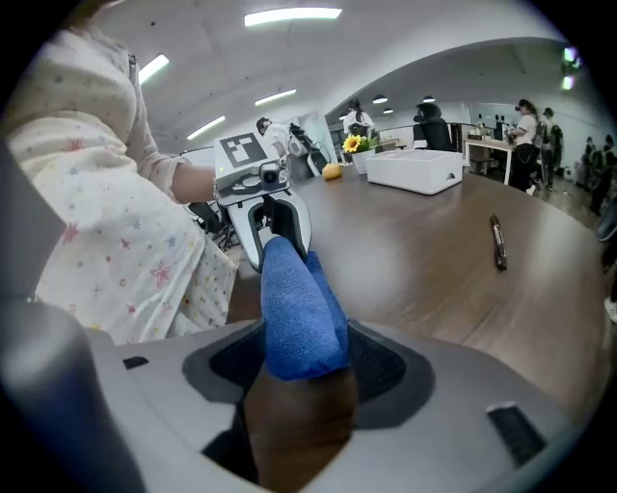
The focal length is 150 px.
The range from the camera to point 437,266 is 15.1 centimeters.
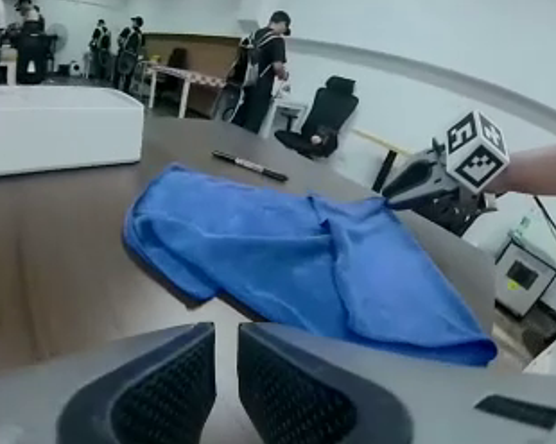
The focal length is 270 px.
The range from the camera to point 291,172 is 53.4 centimeters.
